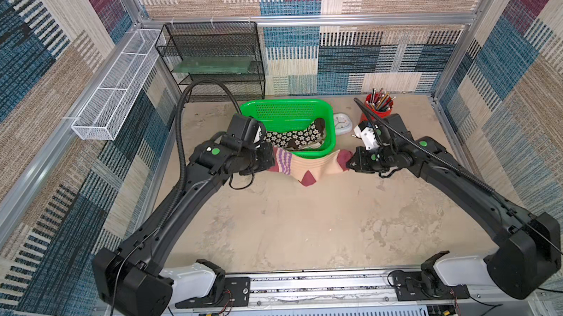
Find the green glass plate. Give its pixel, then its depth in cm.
(237, 64), 108.6 cm
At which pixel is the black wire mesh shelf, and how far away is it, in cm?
(212, 59), 108.5 cm
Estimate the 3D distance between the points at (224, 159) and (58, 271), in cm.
52.1
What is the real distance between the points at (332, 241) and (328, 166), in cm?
24.2
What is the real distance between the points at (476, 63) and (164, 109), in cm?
125.5
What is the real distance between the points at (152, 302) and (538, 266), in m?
0.614
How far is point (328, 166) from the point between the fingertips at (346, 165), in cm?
5.6
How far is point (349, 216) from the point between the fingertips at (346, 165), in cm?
19.7
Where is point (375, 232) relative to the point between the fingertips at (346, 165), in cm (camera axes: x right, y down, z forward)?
10.0, 22.2, 5.2
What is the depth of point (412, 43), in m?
1.070
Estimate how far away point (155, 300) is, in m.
0.410
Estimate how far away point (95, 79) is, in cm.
74.0
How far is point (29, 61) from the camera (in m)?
0.567
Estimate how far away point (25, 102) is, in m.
0.559
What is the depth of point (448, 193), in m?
0.519
